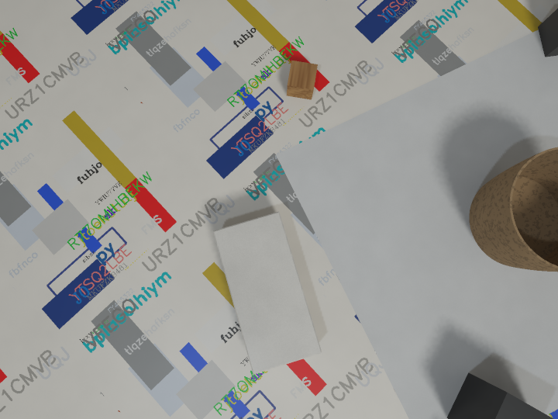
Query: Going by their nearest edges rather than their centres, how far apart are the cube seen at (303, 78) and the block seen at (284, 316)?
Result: 4.0 in
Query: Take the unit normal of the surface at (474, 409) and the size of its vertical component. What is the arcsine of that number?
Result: 0 degrees
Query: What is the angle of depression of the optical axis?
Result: 82 degrees
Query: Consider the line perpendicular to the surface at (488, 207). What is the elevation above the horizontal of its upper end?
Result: 2 degrees
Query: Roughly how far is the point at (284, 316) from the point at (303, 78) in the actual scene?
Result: 7.2 in
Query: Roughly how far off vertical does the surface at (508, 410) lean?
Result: 90 degrees
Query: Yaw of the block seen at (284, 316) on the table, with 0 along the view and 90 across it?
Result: 22 degrees
